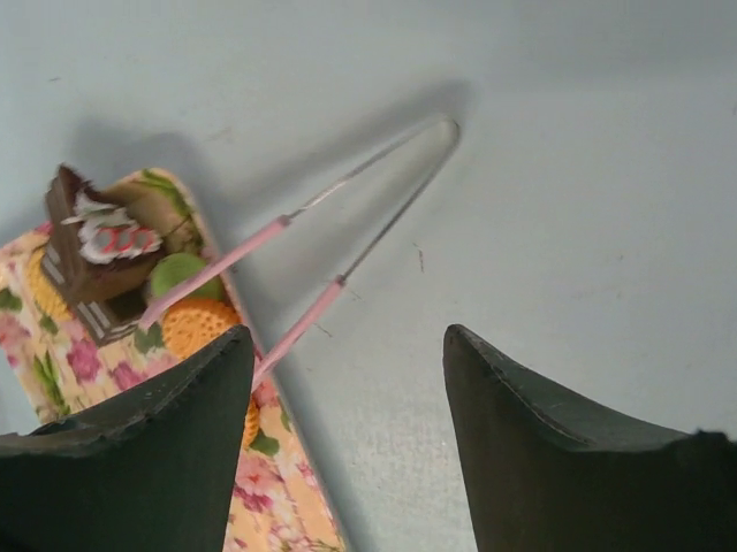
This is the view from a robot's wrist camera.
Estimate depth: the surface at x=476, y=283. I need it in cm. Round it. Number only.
23
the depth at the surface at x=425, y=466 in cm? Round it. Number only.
26
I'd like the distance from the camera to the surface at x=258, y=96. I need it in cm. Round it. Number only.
24
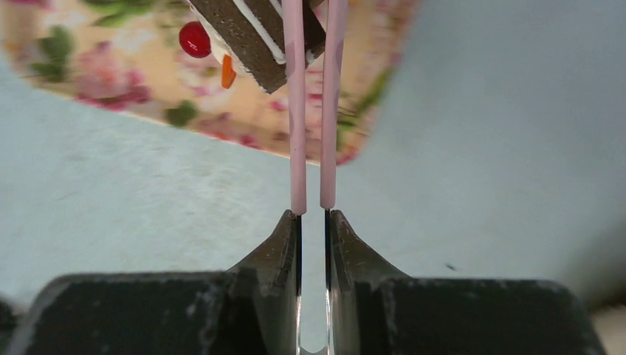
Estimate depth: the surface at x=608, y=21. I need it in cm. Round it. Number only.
20
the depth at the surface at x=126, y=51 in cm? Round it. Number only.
19
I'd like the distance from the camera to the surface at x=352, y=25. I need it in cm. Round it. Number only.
19
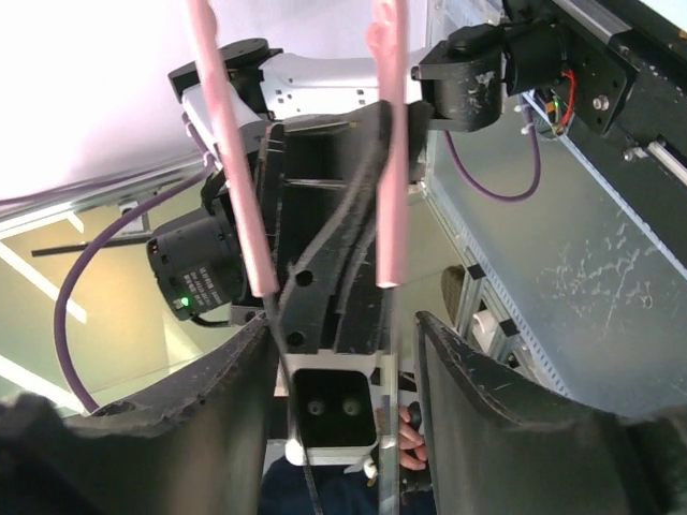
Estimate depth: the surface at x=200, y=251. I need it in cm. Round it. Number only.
27
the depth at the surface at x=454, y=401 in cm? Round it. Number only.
8
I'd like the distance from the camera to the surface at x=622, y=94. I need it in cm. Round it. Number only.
40
